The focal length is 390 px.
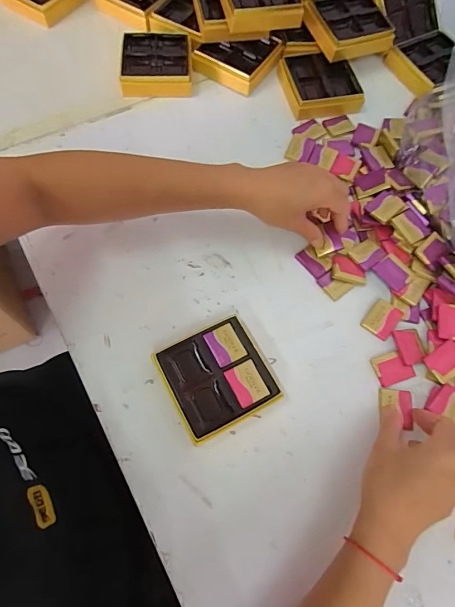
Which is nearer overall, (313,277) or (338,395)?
(338,395)

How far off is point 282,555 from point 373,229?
37.0cm

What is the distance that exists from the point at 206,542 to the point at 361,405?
20.1cm

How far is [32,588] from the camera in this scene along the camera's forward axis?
0.397m

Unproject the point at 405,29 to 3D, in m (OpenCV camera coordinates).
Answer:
(0.274, -0.423, 0.615)

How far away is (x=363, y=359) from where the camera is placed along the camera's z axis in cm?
42.4

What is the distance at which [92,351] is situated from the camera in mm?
405

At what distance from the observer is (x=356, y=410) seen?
404 millimetres

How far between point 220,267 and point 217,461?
0.700 feet

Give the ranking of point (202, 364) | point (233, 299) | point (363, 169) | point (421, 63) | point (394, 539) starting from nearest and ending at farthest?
point (394, 539), point (202, 364), point (233, 299), point (363, 169), point (421, 63)

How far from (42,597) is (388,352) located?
1.484ft

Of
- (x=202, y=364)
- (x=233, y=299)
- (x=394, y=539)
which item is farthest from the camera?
(x=233, y=299)

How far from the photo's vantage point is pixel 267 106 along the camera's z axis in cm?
56.1

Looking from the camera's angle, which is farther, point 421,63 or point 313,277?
point 421,63

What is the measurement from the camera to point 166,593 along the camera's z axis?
17.03 inches

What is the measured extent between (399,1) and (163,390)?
670 millimetres

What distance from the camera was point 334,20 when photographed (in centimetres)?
57.7

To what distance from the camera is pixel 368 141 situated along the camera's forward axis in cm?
54.7

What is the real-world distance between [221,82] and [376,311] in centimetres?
40.9

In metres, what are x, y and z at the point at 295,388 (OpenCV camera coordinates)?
(0.071, 0.089, 0.409)

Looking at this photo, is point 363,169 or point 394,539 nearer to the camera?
point 394,539

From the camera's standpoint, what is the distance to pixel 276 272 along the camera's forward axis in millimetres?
459

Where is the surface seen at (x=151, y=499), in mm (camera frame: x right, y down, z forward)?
(-71, 182, 355)
